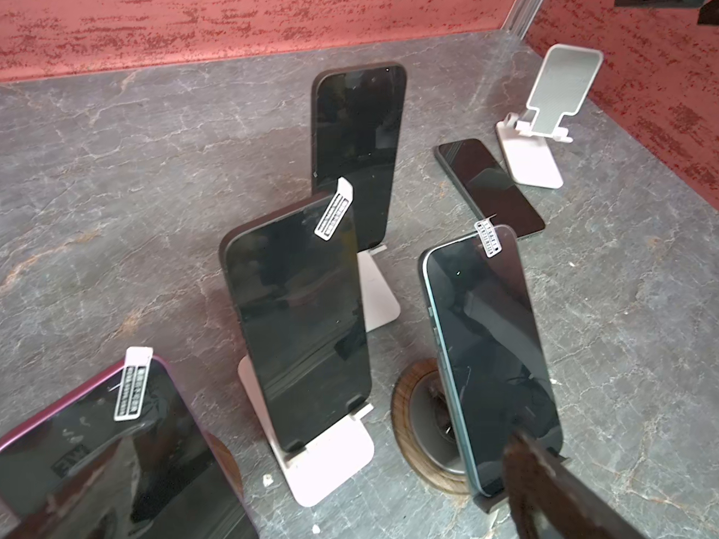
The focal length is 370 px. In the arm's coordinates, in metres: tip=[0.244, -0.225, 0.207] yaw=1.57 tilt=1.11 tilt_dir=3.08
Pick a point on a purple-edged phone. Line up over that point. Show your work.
Purple-edged phone: at (195, 532)
Going straight down, the gripper lands at: (281, 510)
Error right in the image: about -0.047 m
Error up in the image: about -0.012 m
Image right, in the arm's axes = (cos(yaw), sin(yaw)) = (cos(1.57), sin(1.57)) = (0.001, 1.000)
Image up, in the arm's axes = (-sin(yaw), cos(yaw)) = (-1.000, 0.001)
Move = error right * image right + error up * image up = -0.047 * (0.001, 1.000) + (-0.012) * (-1.000, 0.001) = (0.012, -0.047) m
Goal = tip + move = (0.244, -0.225) + (0.012, -0.047) = (0.256, -0.272) m
Distance to move = sqrt(0.012^2 + (-0.047)^2) = 0.049 m
Lined up before the move (within 0.02 m)? 0.049 >= 0.02, so no
